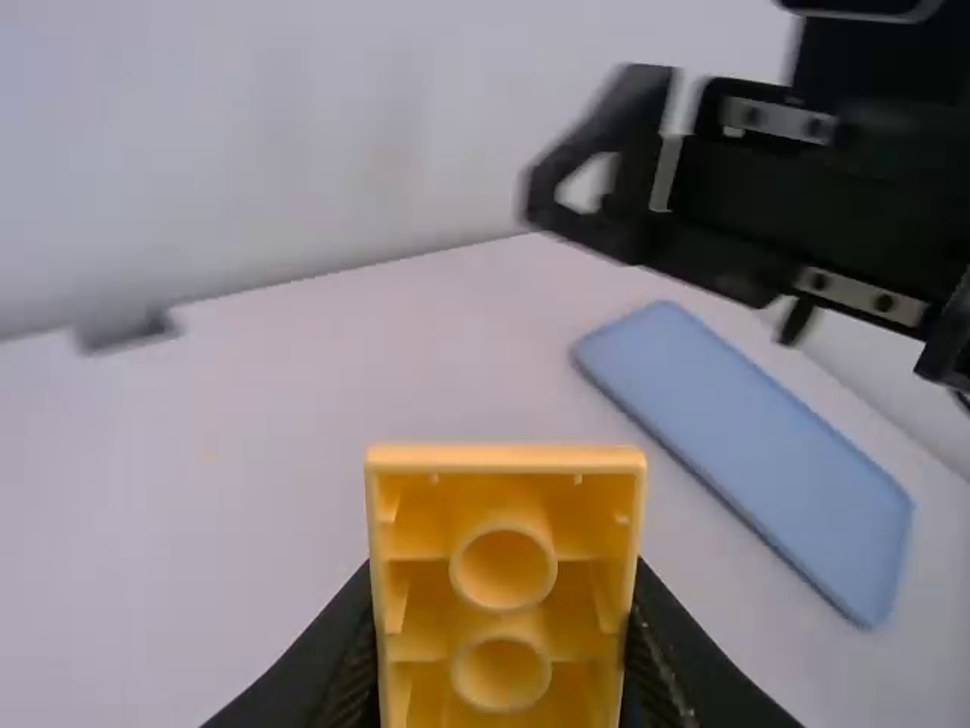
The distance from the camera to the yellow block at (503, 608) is 3.0 inches.
